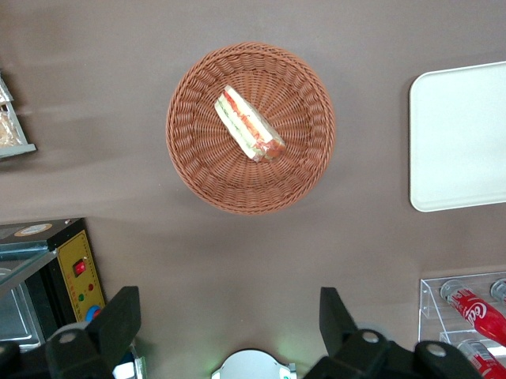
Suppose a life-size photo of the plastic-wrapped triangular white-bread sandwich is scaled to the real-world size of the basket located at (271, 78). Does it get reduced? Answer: No
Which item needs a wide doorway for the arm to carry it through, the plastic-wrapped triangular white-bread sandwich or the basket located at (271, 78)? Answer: The basket
